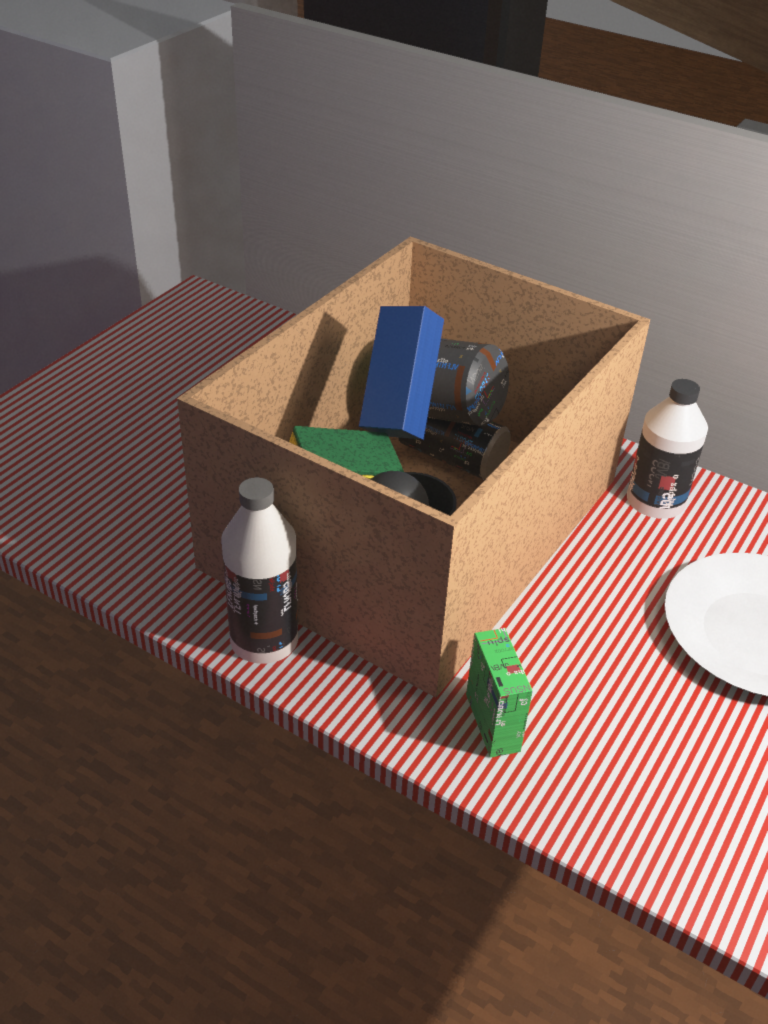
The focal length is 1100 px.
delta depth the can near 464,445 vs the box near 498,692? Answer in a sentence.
The range offset of the can near 464,445 beyond the box near 498,692 is 312 mm.
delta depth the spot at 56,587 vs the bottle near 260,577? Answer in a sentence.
The range offset of the spot at 56,587 beyond the bottle near 260,577 is 151 mm.
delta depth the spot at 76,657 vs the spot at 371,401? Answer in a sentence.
The range offset of the spot at 76,657 beyond the spot at 371,401 is 1123 mm.
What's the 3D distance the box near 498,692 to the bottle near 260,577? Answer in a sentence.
The Euclidean distance from the box near 498,692 to the bottle near 260,577 measures 235 mm.
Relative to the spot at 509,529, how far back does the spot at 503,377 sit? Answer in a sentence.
Along the depth axis, the spot at 503,377 lies beyond the spot at 509,529 by 184 mm.
